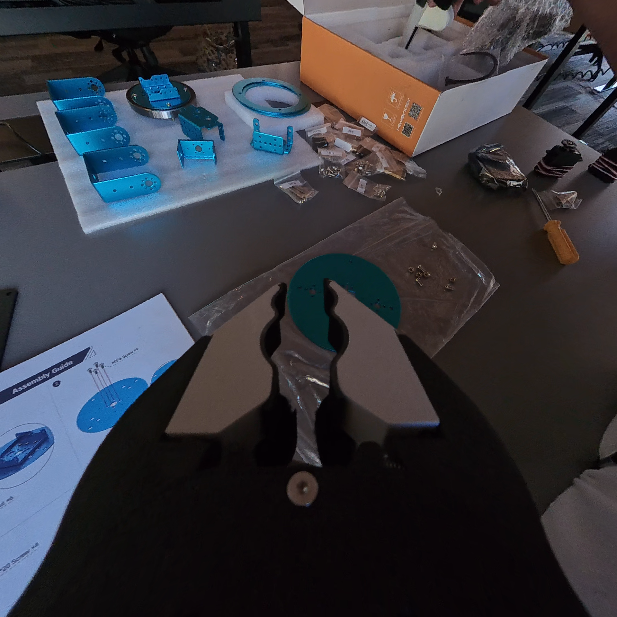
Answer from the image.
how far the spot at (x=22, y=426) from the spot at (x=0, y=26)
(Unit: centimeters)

116.0 centimeters.

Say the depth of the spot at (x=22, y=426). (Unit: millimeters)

189 millimeters.

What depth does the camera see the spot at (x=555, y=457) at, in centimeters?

22.1 centimeters.

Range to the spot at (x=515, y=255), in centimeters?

33.2 centimeters.

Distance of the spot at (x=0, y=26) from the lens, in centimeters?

69.4 centimeters.

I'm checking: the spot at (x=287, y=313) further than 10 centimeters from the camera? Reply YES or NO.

YES.

